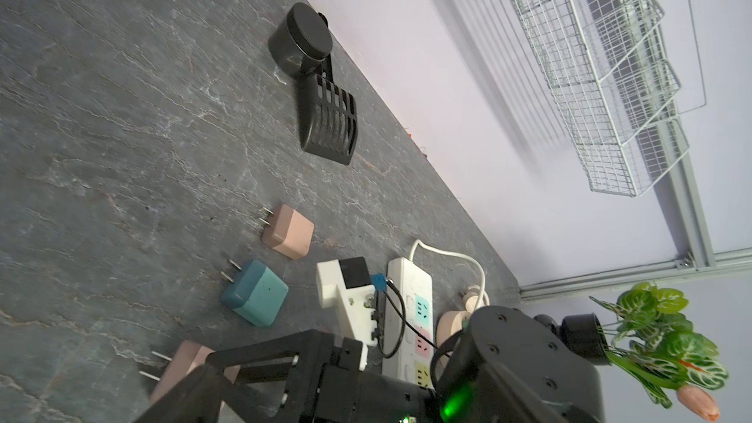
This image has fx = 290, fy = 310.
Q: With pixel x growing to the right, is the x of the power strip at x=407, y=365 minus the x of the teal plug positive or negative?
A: Positive
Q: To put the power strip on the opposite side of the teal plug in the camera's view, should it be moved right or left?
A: Left
